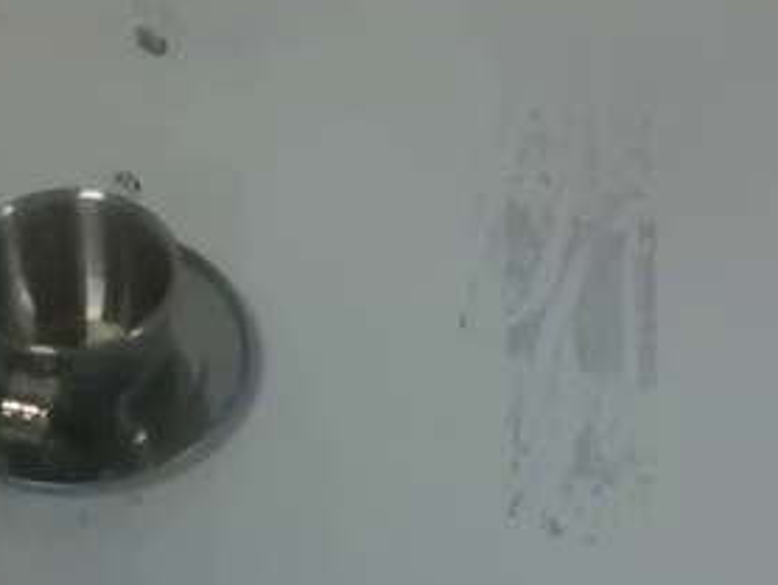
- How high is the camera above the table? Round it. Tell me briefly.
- The camera is 14 inches above the table.
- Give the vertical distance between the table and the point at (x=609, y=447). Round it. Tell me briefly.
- Relative to the table, the height of the point at (x=609, y=447) is 0 inches.
